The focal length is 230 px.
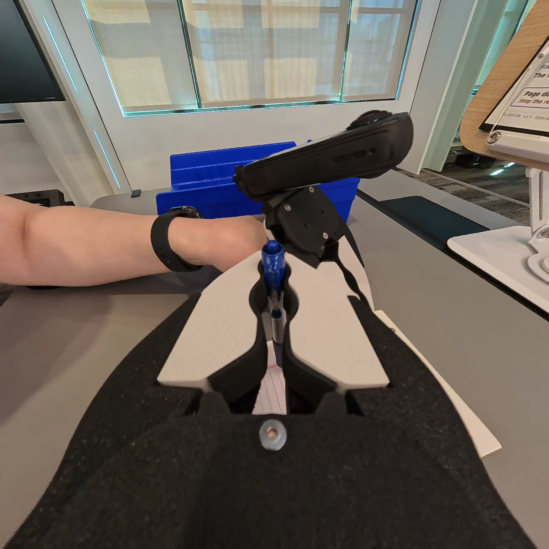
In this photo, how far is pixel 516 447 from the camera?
0.502 ft

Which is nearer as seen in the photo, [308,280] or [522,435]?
[308,280]

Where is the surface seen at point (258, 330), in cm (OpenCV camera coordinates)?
(-0.6, 1.9, 7.8)

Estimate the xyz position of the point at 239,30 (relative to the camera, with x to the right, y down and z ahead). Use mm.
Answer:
(-314, -2173, 2050)

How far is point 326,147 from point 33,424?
0.944ft

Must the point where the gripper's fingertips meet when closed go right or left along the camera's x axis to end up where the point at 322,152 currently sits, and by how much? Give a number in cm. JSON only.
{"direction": "right", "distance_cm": 2.9}

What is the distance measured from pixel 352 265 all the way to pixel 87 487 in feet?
0.683

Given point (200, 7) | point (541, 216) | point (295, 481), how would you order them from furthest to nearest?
point (200, 7) → point (541, 216) → point (295, 481)

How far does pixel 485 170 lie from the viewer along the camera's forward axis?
2.902 m

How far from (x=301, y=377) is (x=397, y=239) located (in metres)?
0.352

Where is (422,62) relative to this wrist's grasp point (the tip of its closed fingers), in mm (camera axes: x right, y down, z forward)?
(1630, -2321, 2393)

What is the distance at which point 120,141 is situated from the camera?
2.227m

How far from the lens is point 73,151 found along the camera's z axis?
2.020 m

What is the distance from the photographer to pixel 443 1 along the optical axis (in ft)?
7.331

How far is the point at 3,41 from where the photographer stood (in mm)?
933

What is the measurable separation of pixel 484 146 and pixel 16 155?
3260 mm

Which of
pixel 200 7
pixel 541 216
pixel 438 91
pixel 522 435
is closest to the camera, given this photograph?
pixel 522 435

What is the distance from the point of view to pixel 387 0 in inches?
86.92

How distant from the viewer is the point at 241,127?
2.434m

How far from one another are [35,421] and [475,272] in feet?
1.528

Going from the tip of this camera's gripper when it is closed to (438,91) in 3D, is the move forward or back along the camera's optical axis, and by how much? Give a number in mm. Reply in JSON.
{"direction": "forward", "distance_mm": 2295}

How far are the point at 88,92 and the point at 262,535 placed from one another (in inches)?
114.59

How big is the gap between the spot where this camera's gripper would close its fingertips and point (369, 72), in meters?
3.391

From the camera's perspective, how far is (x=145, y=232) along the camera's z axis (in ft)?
0.764

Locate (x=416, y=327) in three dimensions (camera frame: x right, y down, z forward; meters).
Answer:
(0.141, 0.053, 0.229)

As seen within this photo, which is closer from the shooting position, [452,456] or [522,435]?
[452,456]

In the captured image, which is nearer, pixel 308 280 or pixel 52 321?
pixel 308 280
